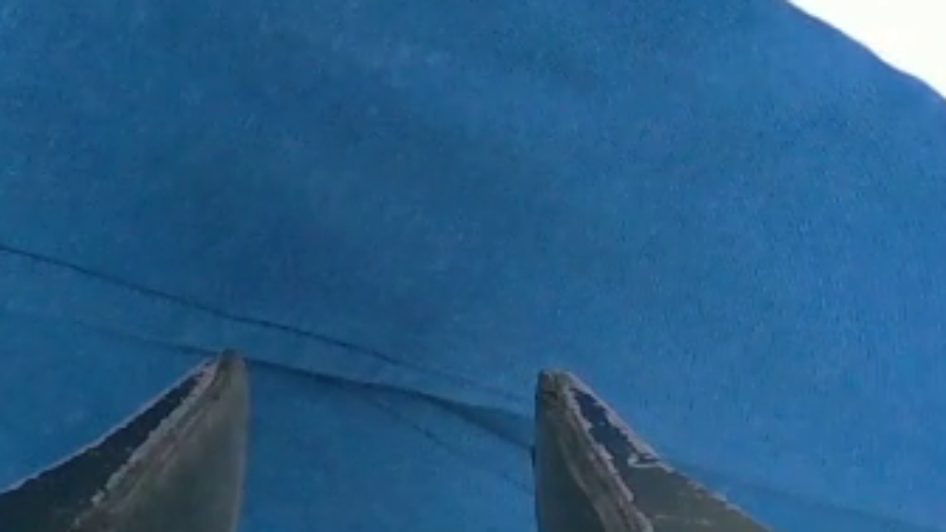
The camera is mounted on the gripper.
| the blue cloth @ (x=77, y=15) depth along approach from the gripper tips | 6.4 centimeters |
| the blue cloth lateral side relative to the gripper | left |
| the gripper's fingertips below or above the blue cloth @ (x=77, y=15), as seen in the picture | below |
